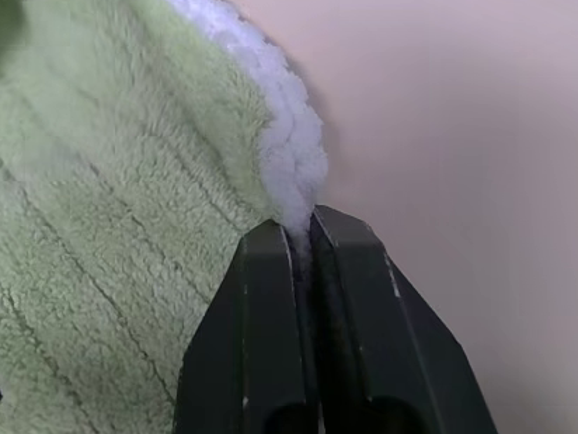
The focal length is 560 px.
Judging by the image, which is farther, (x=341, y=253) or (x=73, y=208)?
(x=73, y=208)

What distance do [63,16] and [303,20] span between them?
0.053 metres

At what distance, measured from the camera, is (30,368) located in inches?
3.55

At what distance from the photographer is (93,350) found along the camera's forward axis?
0.091 metres

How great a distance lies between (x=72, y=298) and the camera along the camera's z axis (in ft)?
0.312

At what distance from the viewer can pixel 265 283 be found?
7.1 cm

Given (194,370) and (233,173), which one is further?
(233,173)

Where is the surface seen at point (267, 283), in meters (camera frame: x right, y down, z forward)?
(-0.003, 0.008, 0.071)

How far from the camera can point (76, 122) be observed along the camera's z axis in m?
0.111

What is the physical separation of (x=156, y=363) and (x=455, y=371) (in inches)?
1.93

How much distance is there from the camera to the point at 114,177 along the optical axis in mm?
105

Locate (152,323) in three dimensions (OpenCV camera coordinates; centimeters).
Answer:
(-2.3, 1.8, 9.4)

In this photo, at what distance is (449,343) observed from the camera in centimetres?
6.6

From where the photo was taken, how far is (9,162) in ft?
0.357

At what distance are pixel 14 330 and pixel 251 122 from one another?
0.056 metres

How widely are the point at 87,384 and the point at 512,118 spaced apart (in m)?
0.098

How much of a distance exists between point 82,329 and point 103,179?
0.029 meters

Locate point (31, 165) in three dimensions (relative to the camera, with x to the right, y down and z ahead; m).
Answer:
(-0.052, -0.010, 0.108)

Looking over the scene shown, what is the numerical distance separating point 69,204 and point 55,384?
0.109 ft

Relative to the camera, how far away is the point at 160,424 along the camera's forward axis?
0.086 m
